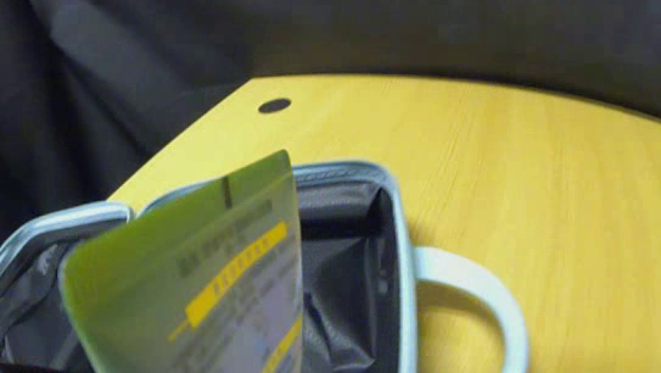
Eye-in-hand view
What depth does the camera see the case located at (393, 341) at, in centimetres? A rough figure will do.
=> 21cm
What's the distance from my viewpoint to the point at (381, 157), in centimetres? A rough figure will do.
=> 45cm
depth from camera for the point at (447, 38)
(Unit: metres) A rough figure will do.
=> 0.52m
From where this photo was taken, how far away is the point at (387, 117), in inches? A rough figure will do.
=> 20in
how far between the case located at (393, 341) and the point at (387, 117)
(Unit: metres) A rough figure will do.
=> 0.37m
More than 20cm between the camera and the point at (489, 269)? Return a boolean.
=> true
